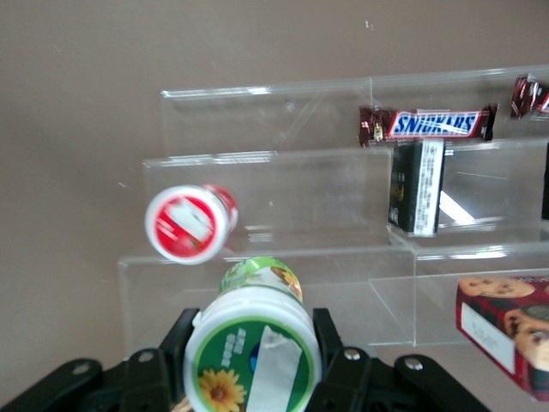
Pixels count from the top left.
Query: What's the distance to the spot at pixel 377,59 from the camera position in cm?
Result: 38.5
Query: What's the range from the camera to the green gum at pixel 254,348 in cm?
Result: 12.0
Query: Range to the spot at pixel 52,26 in cm?
Result: 38.6
Query: Report the depth value at the spot at pixel 459,159. Report lengths in cm.
Result: 37.2
